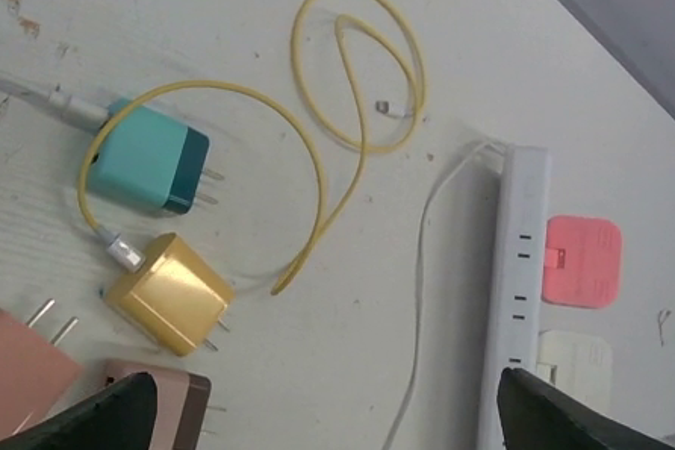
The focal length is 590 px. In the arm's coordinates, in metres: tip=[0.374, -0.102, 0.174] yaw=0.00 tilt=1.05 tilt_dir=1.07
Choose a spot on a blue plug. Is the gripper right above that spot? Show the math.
Blue plug: at (147, 167)
Spot straight below the gripper: (106, 336)
Error right in the image ≈ 0.008 m
Error up in the image ≈ 0.076 m
Image right, in the arm's axes = (cos(yaw), sin(yaw)) = (cos(0.00), sin(0.00)) = (1.000, 0.000)
Image up, in the arm's axes = (-sin(yaw), cos(yaw)) = (0.000, 1.000)
Move = error right × image right + error up × image up = 0.008 × (1.000, 0.000) + 0.076 × (0.000, 1.000) = (0.008, 0.076) m
Target = tip + move = (0.374, -0.102) + (0.008, 0.076) = (0.382, -0.026) m
Distance to move = √(0.008² + 0.076²) = 0.076 m
Lined up (within 0.02 m)? 0.076 ≥ 0.02, so no
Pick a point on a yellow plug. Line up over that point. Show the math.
Yellow plug: at (174, 296)
Spot straight below the gripper: (106, 336)
Error right in the image ≈ 0.022 m
Error up in the image ≈ 0.019 m
Image right, in the arm's axes = (cos(yaw), sin(yaw)) = (cos(0.00), sin(0.00)) = (1.000, 0.000)
Image up, in the arm's axes = (-sin(yaw), cos(yaw)) = (0.000, 1.000)
Move = error right × image right + error up × image up = 0.022 × (1.000, 0.000) + 0.019 × (0.000, 1.000) = (0.022, 0.019) m
Target = tip + move = (0.374, -0.102) + (0.022, 0.019) = (0.396, -0.083) m
Distance to move = √(0.022² + 0.019²) = 0.029 m
Already lined up (within 0.02 m)? 0.029 ≥ 0.02, so no
